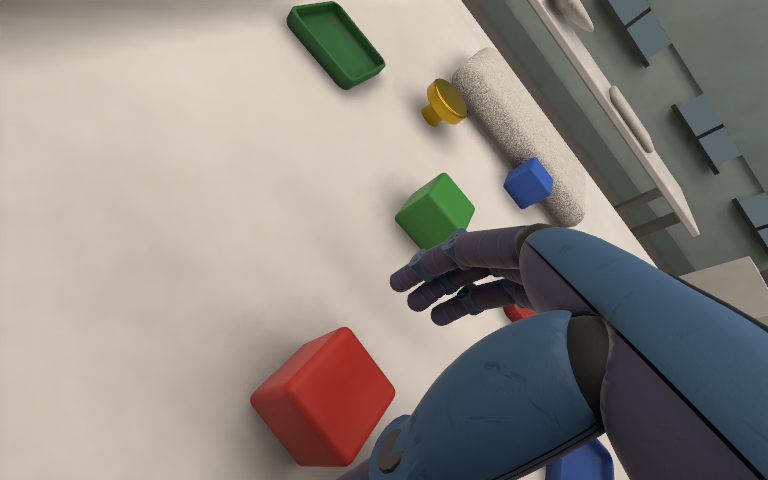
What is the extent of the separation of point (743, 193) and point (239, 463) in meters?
6.339

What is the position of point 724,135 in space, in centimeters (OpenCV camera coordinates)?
(399.7, -122.7, 424.2)

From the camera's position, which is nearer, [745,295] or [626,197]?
[745,295]

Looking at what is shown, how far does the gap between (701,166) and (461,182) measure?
570.7 cm

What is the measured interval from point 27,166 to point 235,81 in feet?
0.499

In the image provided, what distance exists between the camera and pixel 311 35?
350 millimetres

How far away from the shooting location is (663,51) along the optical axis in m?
4.090

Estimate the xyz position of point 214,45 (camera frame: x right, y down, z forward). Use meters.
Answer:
(-0.135, -0.155, 0.287)

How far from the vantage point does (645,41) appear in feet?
13.345

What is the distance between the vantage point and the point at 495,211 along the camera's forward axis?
1.595 ft

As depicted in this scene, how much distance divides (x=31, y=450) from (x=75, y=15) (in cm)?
24.3

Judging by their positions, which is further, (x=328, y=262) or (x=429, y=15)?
(x=429, y=15)

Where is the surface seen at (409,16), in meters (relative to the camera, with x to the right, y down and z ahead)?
(0.041, -0.358, 0.578)

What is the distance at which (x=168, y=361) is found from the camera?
0.181 metres

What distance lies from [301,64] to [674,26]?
521.9 cm

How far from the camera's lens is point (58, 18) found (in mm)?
217

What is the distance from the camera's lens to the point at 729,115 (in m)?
4.101

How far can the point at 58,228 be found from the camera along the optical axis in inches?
6.87

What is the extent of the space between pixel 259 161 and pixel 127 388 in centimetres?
16.5

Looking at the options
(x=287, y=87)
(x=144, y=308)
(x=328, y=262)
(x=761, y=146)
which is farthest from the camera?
(x=761, y=146)

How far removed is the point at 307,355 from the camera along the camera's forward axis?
190 millimetres

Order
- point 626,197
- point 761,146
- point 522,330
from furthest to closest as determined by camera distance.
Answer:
point 626,197 → point 761,146 → point 522,330
